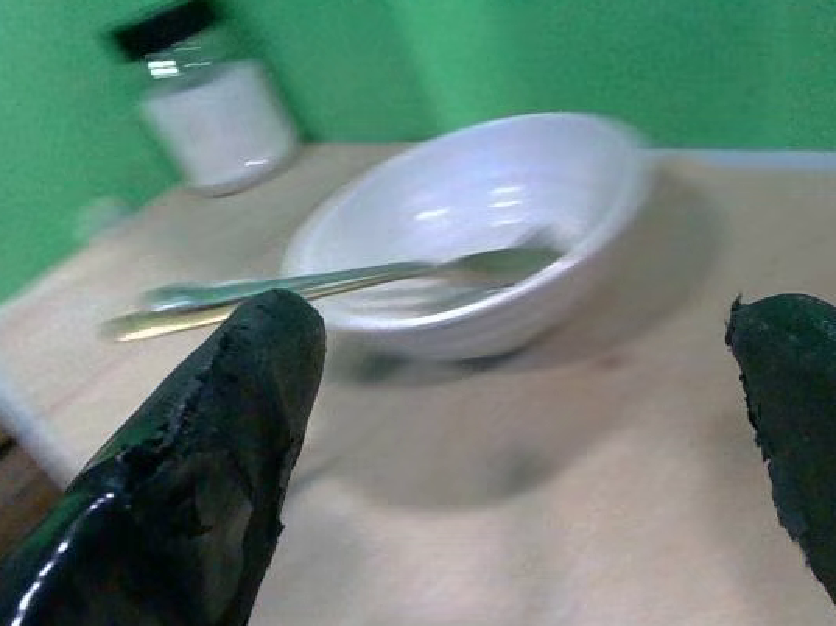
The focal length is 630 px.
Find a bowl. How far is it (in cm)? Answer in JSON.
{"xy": [565, 179], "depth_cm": 28.8}
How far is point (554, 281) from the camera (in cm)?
20.8
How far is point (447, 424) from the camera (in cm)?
24.1
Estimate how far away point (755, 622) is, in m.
0.155
